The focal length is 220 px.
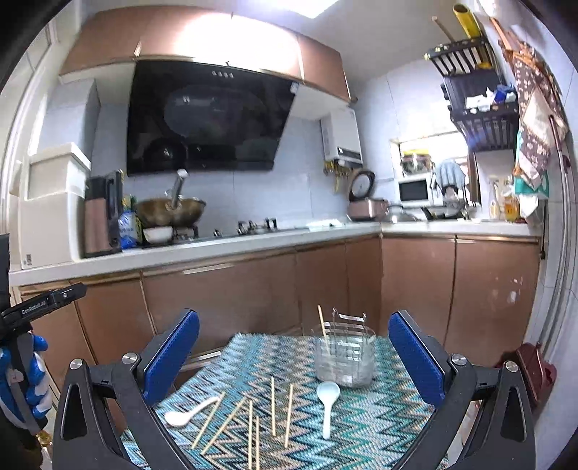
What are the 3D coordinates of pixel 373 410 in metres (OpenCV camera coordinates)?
(0.164, 0.338, 0.347)

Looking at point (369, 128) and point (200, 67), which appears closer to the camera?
point (200, 67)

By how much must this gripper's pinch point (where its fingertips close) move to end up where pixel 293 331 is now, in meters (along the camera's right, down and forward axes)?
(-0.002, 0.322, 0.764)

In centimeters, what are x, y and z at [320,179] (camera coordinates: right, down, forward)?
(20.7, -52.2, 168.0)

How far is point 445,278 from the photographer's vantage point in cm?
91.4

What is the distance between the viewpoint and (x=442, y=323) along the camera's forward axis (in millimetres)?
931

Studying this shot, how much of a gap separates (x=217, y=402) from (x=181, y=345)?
1.483 ft

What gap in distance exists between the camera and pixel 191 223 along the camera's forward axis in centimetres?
87.6

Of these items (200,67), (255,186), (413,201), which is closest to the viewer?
(200,67)

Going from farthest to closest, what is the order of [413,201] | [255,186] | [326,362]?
1. [413,201]
2. [255,186]
3. [326,362]

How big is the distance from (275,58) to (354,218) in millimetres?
1280

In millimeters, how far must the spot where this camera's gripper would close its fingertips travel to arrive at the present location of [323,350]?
394

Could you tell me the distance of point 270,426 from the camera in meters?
0.336

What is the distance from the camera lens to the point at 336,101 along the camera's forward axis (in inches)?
50.24

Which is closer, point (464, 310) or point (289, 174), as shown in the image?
point (464, 310)

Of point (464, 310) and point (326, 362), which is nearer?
point (326, 362)

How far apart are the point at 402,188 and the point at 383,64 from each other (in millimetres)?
1148

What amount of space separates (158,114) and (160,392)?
3.704 ft

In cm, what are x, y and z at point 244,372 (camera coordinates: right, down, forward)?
(-13.5, 34.3, 53.0)

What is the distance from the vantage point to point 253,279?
0.777 m

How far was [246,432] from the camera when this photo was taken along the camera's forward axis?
31.7cm

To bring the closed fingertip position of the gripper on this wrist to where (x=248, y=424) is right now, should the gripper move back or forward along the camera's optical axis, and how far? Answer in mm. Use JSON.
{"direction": "forward", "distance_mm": 211}

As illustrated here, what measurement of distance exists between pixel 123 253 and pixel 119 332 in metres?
0.251

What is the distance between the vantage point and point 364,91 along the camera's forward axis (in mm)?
1671

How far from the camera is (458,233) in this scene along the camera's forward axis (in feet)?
2.746

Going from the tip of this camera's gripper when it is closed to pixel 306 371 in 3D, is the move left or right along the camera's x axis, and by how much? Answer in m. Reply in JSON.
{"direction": "right", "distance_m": 0.032}

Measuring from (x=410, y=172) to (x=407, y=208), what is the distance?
0.290 metres
